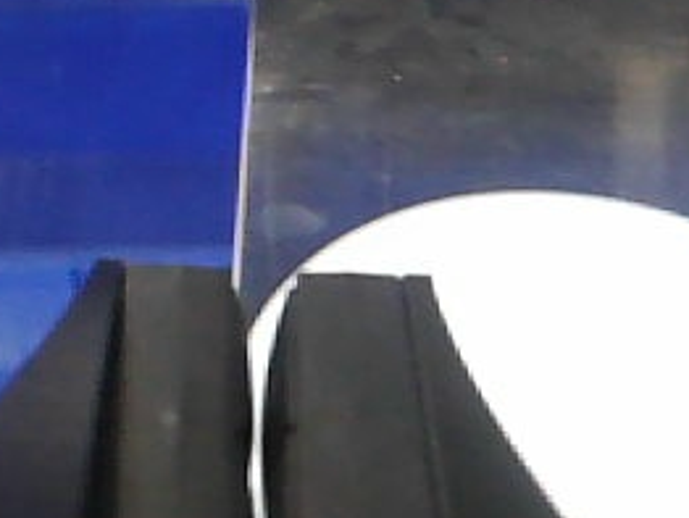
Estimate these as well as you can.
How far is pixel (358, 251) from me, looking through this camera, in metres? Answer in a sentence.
Measured from the camera, pixel (358, 251) is 0.41 metres away.
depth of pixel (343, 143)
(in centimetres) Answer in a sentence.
The depth of pixel (343, 143) is 48 centimetres.
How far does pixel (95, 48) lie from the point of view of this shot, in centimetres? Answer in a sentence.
Pixel (95, 48) has a depth from the camera of 103 centimetres.
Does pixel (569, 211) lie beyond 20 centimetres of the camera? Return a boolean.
true
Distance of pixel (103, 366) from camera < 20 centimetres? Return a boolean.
true
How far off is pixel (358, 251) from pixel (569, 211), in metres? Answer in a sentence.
The distance separating pixel (569, 211) and pixel (358, 251) is roughly 0.07 metres.
